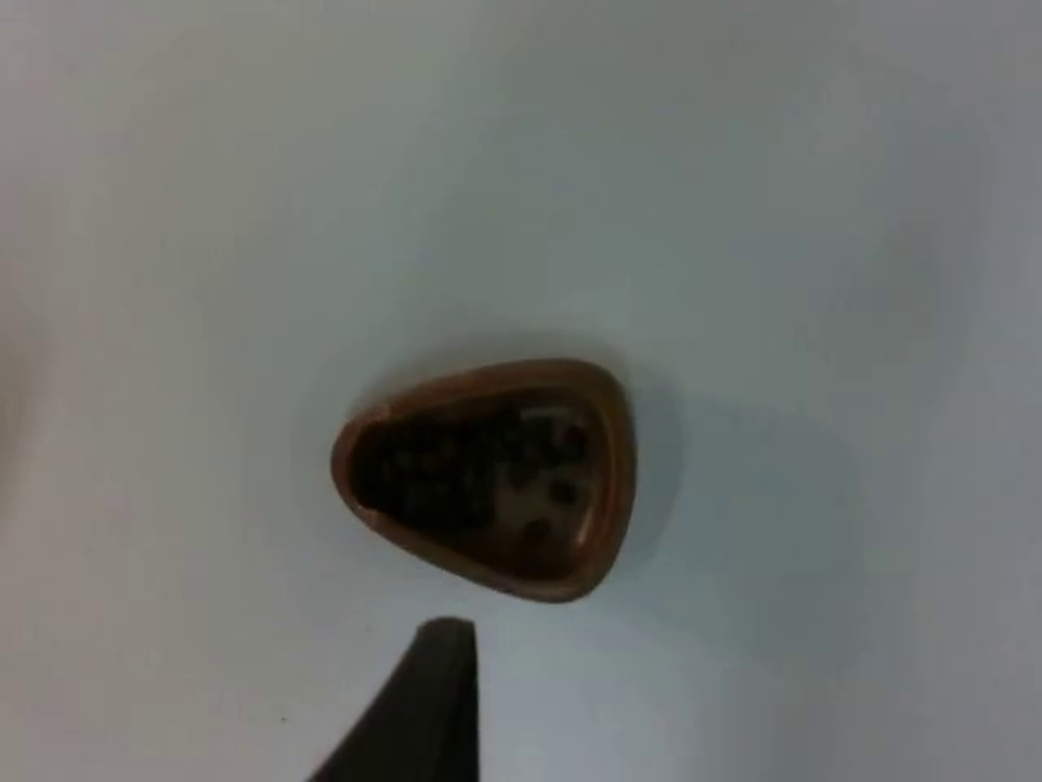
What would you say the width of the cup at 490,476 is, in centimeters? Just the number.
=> 9.3
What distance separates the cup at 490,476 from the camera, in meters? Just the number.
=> 0.317
